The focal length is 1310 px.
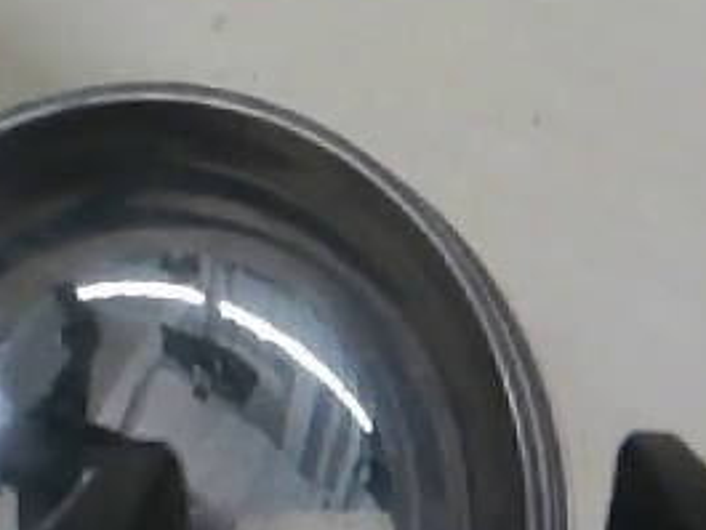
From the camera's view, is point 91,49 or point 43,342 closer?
point 43,342

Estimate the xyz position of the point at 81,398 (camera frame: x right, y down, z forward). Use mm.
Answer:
(-47, 23, 233)

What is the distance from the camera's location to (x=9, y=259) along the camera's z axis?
0.767 ft

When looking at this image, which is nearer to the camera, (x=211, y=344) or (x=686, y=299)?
(x=211, y=344)

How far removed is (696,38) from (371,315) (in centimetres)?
11.0

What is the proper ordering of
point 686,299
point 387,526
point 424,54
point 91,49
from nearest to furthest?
1. point 387,526
2. point 686,299
3. point 424,54
4. point 91,49

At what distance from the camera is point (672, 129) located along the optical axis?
27.7cm

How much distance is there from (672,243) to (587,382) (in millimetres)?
34

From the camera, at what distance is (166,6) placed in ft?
1.033

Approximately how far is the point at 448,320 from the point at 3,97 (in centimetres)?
16.0

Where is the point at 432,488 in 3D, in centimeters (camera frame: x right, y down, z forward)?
(1.3, 3.6, 21.4)

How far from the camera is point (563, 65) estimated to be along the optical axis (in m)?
0.286

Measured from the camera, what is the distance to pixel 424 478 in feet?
0.706

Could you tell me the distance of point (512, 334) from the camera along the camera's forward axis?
0.206m

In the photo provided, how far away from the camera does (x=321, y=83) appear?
0.301 meters

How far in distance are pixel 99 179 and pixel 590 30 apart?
117mm

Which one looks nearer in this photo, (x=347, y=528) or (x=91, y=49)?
(x=347, y=528)

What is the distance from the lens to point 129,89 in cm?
21.8

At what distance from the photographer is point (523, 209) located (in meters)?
0.283

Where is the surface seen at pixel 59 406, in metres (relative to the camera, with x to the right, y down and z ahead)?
(-0.051, 0.024, 0.233)

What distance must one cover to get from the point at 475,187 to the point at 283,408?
82mm

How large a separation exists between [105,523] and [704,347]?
0.191 meters

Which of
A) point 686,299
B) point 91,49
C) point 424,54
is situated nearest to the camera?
point 686,299
